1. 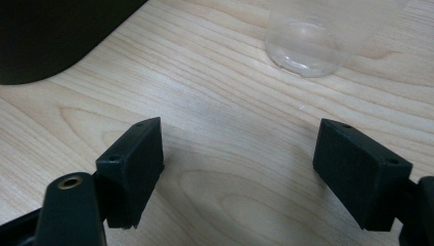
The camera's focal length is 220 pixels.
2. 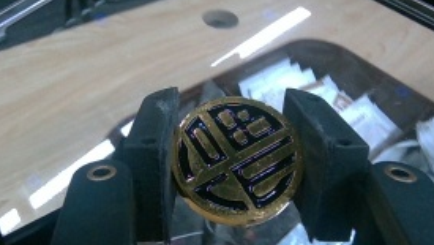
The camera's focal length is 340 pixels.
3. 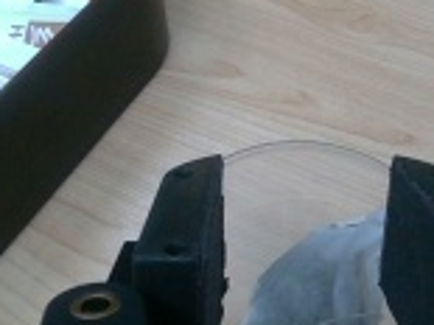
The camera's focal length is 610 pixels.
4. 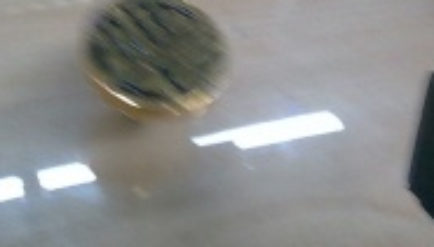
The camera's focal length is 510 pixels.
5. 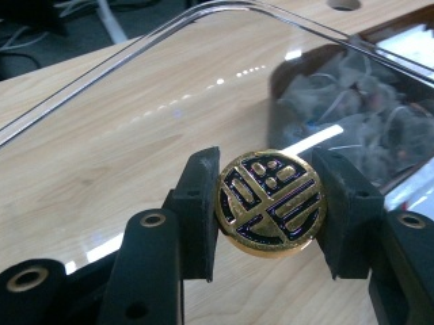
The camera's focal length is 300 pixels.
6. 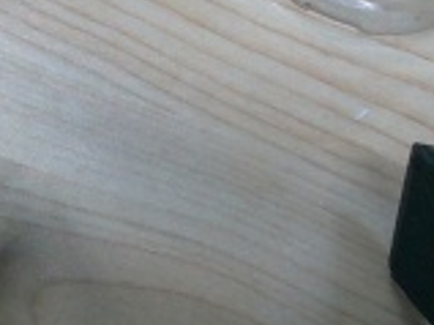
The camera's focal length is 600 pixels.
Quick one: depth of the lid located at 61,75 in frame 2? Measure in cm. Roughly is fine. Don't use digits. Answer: Thirty-six centimetres.
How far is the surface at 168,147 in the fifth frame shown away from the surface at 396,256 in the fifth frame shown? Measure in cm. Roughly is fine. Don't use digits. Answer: Twenty-four centimetres.
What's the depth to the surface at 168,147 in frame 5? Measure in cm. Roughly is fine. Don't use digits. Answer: Twenty-eight centimetres.
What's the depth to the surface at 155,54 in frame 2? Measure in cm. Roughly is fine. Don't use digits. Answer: Forty centimetres.
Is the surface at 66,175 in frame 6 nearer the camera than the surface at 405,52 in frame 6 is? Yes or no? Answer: Yes.
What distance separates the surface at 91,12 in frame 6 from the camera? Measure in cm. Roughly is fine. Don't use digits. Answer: Thirteen centimetres.
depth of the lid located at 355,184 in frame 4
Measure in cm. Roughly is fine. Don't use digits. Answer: Fifteen centimetres.
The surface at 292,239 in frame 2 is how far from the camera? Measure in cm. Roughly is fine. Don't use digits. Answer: Twenty centimetres.
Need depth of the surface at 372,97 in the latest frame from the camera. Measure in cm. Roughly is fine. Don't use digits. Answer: Thirteen centimetres.
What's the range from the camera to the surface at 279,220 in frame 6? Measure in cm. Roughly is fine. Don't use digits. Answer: Eleven centimetres.
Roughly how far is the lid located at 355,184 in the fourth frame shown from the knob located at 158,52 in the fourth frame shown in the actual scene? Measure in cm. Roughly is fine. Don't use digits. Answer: Seven centimetres.
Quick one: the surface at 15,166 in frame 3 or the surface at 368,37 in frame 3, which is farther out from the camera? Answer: The surface at 368,37 in frame 3.
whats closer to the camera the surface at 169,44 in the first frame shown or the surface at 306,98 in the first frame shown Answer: The surface at 306,98 in the first frame shown.
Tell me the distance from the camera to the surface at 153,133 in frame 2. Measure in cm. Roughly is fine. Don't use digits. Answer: Eight centimetres.
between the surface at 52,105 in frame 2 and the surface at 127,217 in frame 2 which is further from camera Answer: The surface at 52,105 in frame 2.
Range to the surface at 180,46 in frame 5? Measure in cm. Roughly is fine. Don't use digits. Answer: Thirty-eight centimetres.
